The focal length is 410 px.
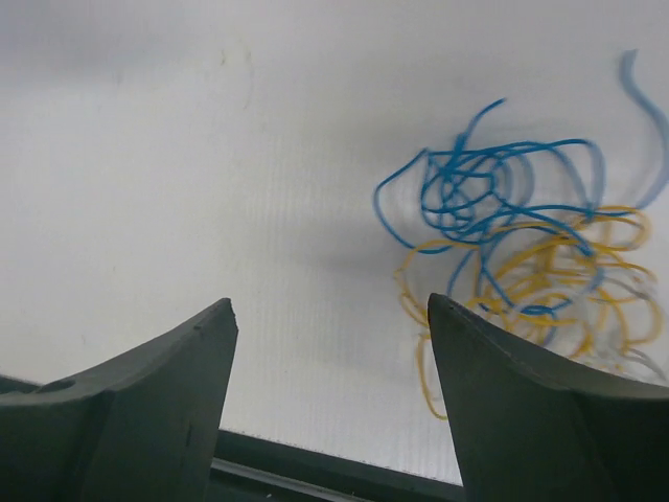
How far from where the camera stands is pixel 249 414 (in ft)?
0.862

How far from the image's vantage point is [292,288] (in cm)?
24.5

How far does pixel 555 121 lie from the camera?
0.196 metres

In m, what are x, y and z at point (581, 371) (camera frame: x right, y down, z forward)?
(0.047, 0.022, 0.077)

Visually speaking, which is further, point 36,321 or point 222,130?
point 36,321

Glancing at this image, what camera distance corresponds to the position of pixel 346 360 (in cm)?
23.9

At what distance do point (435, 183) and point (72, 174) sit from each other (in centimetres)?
25.0

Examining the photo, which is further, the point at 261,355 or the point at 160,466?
the point at 261,355

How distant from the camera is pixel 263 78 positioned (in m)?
0.237

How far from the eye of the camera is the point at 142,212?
27.0 centimetres

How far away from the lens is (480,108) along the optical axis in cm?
20.5

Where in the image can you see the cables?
(512, 246)

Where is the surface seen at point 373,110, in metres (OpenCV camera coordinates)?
(0.021, -0.081, 0.221)

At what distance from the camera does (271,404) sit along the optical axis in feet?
0.843

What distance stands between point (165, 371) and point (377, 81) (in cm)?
18.8

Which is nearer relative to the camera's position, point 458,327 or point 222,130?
point 458,327

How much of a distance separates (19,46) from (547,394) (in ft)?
1.247

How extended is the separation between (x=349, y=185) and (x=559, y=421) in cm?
18.0
